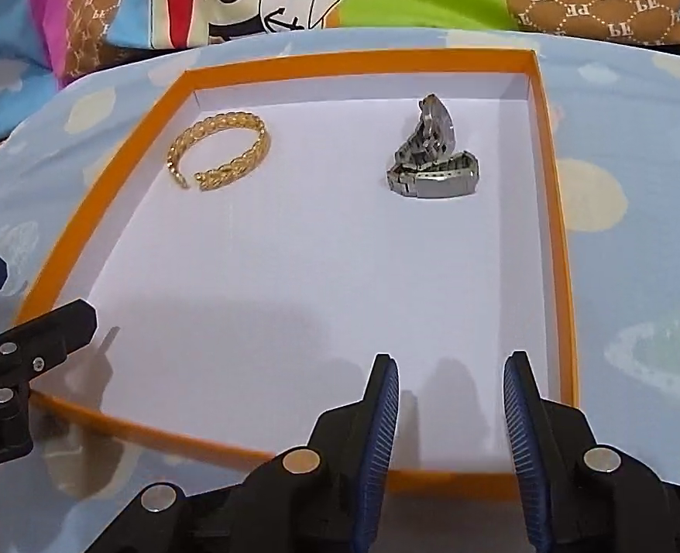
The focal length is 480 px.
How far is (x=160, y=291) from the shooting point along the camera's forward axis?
20.1 cm

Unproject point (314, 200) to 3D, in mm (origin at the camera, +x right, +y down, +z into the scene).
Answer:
(-12, -34, 215)

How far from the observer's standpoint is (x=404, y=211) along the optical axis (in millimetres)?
199

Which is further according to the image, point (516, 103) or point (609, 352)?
point (516, 103)

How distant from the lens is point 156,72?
34.5cm

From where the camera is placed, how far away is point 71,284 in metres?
0.20

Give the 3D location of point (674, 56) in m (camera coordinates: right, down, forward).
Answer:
(0.227, -0.157, 0.250)

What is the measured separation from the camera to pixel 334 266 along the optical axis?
18.9cm

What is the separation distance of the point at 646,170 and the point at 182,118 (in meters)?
0.25

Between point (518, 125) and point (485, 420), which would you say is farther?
point (518, 125)

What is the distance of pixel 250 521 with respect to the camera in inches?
2.65

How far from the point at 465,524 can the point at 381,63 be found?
0.22 meters

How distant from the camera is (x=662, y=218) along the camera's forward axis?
168 millimetres

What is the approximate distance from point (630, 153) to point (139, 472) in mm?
252

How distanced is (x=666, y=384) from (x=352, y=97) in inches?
8.34

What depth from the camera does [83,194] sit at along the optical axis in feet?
0.87

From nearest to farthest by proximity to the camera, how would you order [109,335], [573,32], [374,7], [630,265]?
1. [630,265]
2. [109,335]
3. [573,32]
4. [374,7]

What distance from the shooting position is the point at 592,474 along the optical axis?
66 millimetres

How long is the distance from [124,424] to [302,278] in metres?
0.09

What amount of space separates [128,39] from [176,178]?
0.30 meters

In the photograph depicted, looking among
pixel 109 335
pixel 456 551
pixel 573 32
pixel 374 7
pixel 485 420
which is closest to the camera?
pixel 456 551

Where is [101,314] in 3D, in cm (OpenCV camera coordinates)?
(-11.1, 1.8, 20.1)

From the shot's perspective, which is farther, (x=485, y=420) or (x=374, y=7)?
(x=374, y=7)
